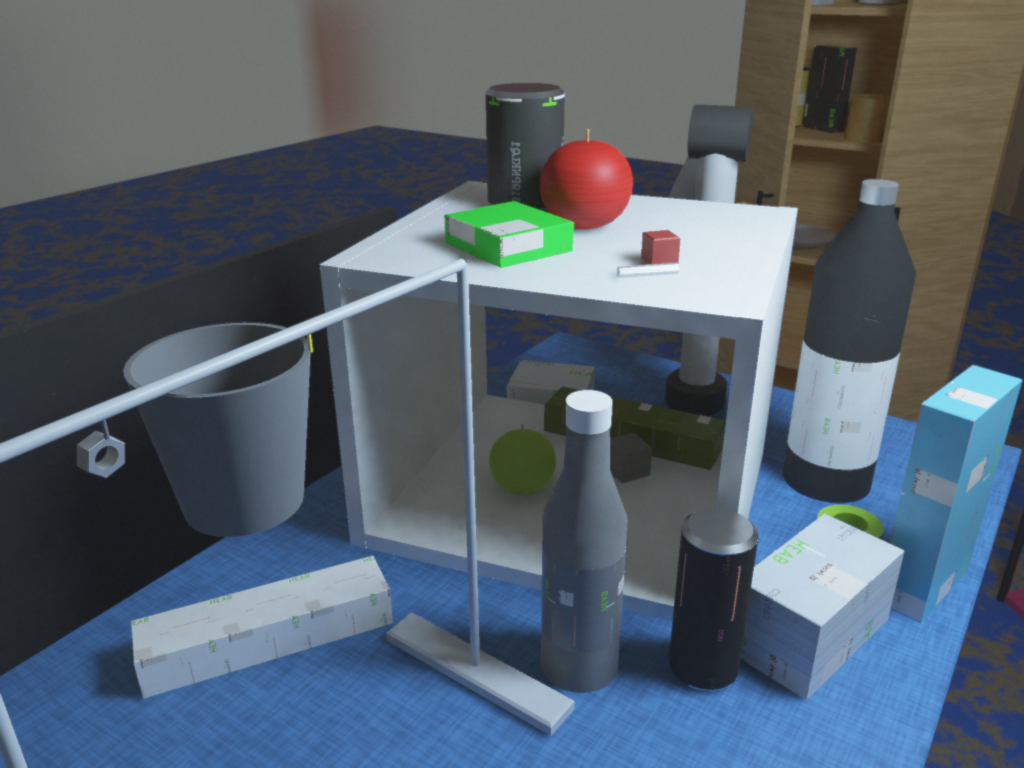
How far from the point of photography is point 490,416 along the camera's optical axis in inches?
39.39

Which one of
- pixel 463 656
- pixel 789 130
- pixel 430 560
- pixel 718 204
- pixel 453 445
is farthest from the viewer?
pixel 789 130

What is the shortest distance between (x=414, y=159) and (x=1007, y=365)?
155.42 inches

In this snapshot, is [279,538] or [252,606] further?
[279,538]

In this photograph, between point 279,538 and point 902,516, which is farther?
point 279,538

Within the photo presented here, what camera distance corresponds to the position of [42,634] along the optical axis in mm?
1039

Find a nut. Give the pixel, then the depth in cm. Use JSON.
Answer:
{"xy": [90, 451], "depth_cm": 35.3}

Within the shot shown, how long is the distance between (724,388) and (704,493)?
211mm

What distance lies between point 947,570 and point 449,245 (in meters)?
0.495

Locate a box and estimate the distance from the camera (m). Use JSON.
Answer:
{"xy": [949, 485], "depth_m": 0.654}

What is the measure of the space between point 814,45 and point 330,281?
67.06 inches

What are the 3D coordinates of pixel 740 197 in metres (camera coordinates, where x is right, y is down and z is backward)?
(0.530, -0.433, -2.006)

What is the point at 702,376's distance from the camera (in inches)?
40.20

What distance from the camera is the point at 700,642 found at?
2.050 feet

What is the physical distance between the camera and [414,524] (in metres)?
0.812

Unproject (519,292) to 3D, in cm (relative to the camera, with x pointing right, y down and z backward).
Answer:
(0.6, -6.7, -63.7)

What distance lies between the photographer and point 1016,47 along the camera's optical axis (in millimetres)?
1654

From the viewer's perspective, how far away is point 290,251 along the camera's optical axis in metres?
1.213

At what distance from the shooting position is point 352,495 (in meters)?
0.784
